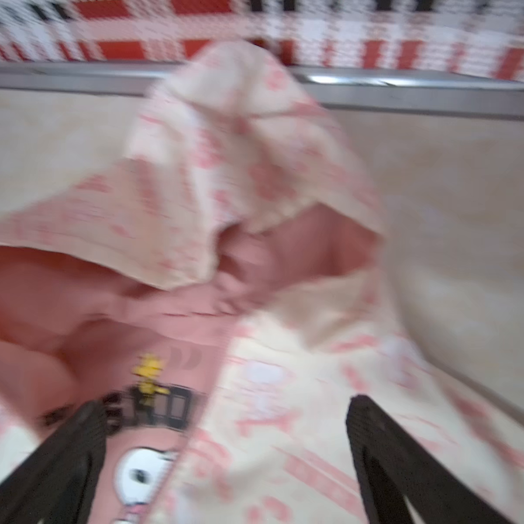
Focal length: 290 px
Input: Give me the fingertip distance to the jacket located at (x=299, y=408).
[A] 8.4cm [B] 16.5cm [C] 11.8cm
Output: [C]
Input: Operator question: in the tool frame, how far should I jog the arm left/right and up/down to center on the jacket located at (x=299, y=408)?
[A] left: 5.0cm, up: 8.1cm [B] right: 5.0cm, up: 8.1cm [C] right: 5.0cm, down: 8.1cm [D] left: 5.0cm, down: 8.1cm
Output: [C]
